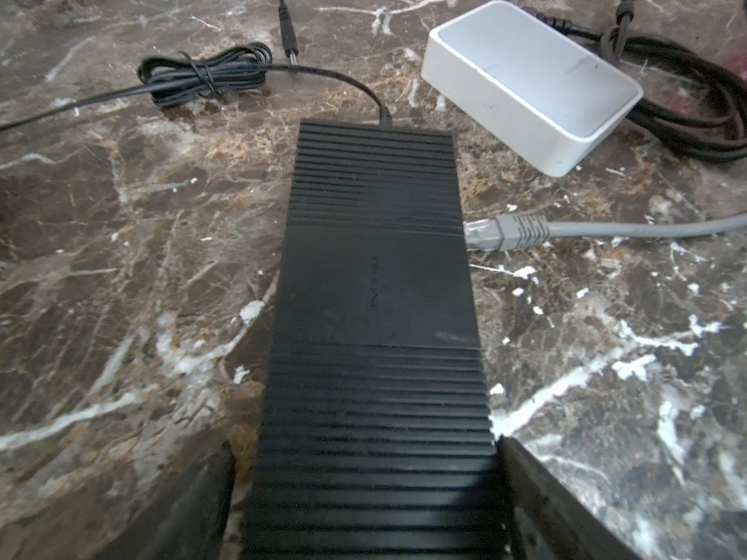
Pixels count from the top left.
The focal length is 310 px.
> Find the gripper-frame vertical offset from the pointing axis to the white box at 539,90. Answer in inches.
Go 3.8 inches up.
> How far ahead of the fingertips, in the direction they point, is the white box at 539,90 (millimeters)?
121 millimeters from the fingertips.
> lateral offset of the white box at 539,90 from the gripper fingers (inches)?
I'd say 3.7 inches right.
